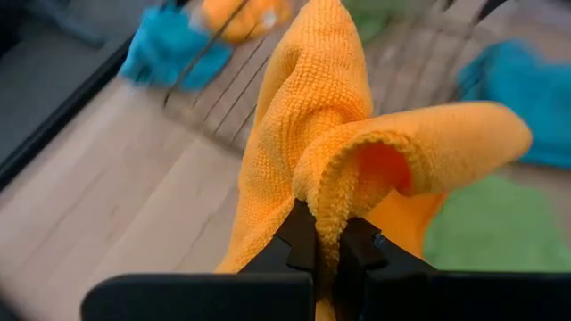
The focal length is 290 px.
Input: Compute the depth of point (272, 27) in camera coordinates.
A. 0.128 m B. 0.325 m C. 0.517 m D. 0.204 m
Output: C
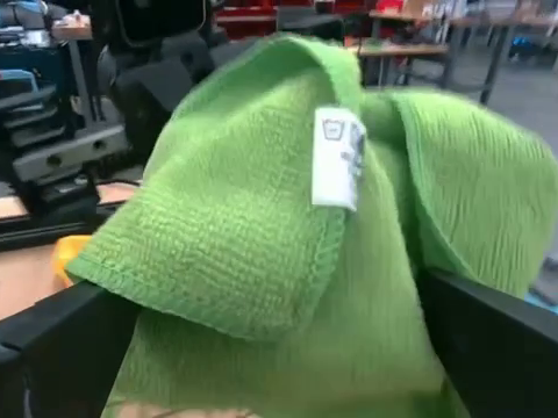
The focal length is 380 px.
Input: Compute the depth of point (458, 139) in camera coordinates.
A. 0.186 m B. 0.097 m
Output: B
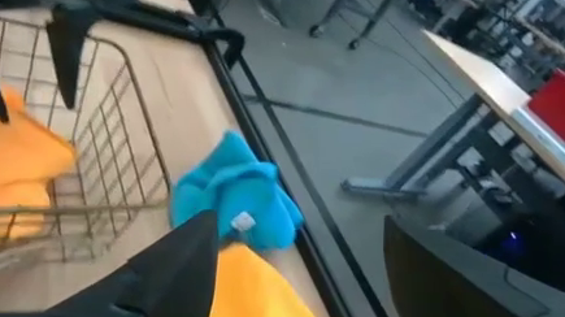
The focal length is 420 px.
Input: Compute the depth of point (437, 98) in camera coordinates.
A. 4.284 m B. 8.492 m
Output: A
